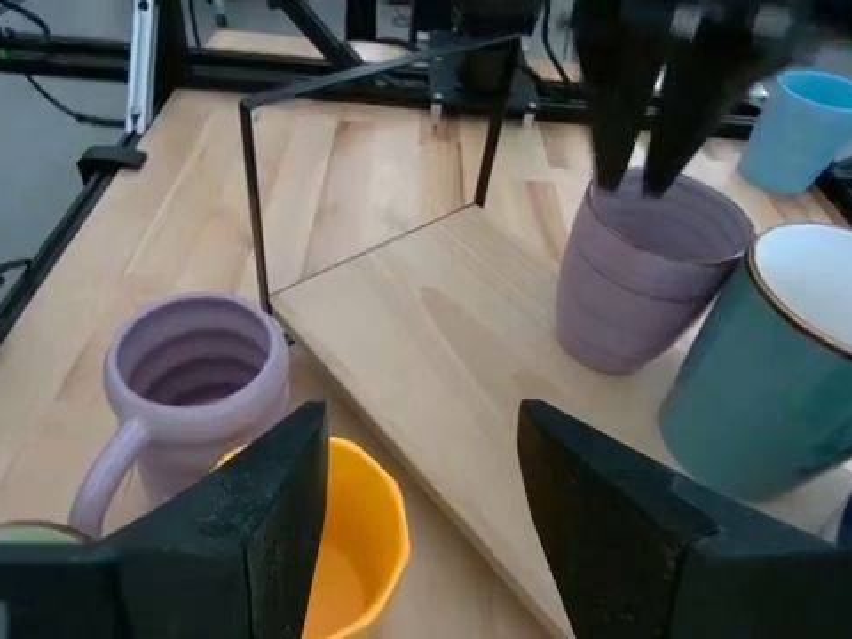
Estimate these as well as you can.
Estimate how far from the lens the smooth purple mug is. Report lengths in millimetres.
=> ~293 mm
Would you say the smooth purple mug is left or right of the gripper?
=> right
